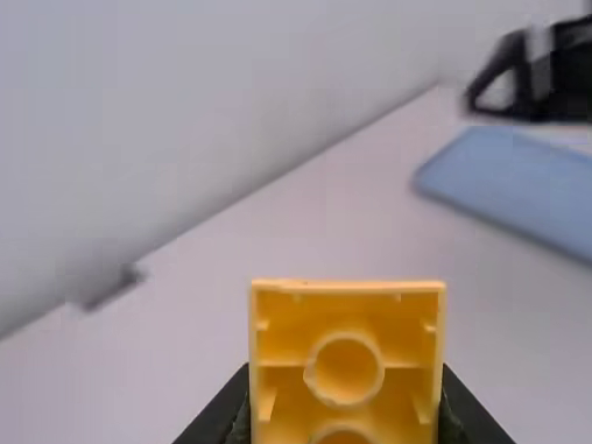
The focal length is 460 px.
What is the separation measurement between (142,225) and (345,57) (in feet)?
1.22

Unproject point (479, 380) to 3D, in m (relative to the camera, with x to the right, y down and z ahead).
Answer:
(0.154, 0.134, 0.369)

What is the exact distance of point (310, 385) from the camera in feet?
0.25

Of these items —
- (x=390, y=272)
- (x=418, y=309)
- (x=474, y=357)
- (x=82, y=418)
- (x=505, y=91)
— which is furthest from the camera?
(x=390, y=272)

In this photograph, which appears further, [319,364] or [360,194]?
[360,194]

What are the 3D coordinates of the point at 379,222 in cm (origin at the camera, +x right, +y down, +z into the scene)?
(10.1, 0.0, 54.3)

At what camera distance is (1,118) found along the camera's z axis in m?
0.36

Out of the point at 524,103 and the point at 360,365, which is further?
the point at 524,103

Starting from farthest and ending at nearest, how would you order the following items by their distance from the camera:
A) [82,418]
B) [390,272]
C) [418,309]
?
1. [390,272]
2. [82,418]
3. [418,309]

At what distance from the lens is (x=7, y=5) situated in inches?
12.99

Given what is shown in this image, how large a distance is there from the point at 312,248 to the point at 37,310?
27.0cm

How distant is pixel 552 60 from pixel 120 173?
38.2 cm

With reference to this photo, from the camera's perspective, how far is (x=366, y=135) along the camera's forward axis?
724 mm

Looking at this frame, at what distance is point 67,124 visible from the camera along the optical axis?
396 mm

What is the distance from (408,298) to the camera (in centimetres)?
7.2

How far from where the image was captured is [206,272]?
1.537 ft

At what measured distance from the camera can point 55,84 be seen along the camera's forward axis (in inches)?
14.78

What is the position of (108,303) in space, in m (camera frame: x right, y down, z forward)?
(-0.172, 0.075, 0.434)

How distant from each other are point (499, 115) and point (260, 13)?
1.053 ft

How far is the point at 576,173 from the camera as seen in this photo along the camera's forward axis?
64.4 centimetres

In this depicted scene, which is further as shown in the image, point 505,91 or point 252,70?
point 252,70

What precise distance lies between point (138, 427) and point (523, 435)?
11.36 inches

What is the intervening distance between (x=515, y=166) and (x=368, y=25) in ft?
1.00
